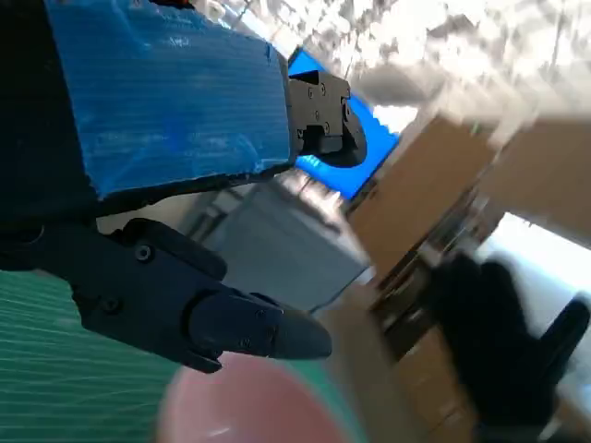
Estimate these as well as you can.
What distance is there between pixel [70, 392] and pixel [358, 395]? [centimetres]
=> That's roughly 206.5 cm.
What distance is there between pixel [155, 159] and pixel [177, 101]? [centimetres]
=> That's roughly 1.1 cm.
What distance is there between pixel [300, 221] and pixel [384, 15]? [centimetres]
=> That's roughly 338.1 cm.
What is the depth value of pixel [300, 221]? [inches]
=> Looks like 45.1 in.
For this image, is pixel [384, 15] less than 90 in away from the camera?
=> No.
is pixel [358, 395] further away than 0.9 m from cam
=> Yes.
